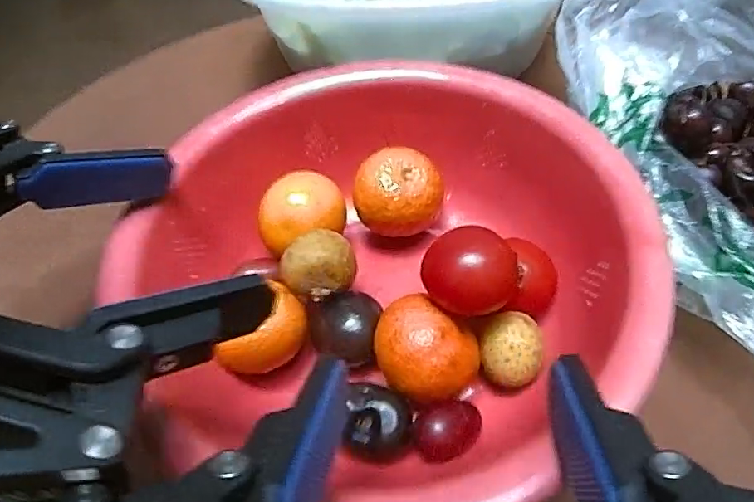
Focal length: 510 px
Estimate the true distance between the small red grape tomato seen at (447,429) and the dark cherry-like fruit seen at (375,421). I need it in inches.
Looks like 0.9 in.
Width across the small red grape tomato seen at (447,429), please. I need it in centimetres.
Best guess: 2.2 cm.
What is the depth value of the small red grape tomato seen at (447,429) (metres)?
Around 0.152 m.
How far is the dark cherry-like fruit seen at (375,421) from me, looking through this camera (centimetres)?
It's about 15.2 cm away.
